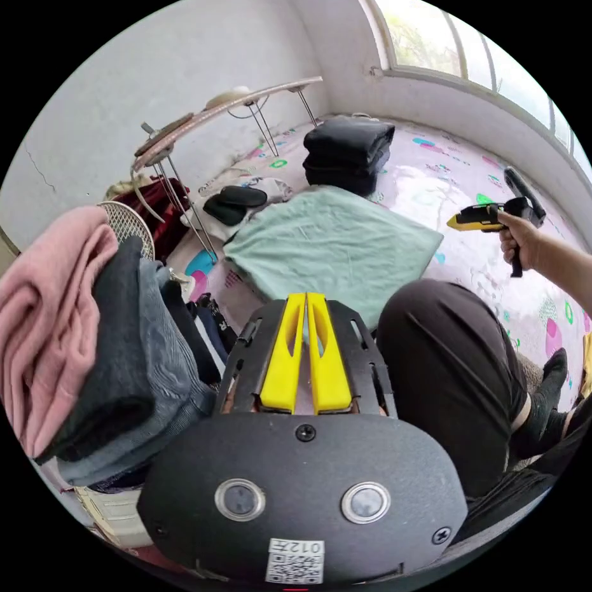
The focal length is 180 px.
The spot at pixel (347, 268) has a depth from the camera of 31.8cm.
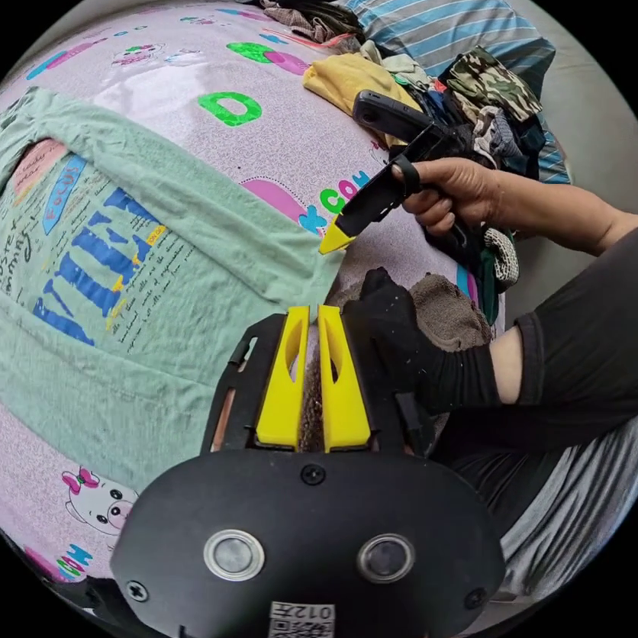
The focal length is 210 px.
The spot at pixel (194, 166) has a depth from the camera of 16.6cm.
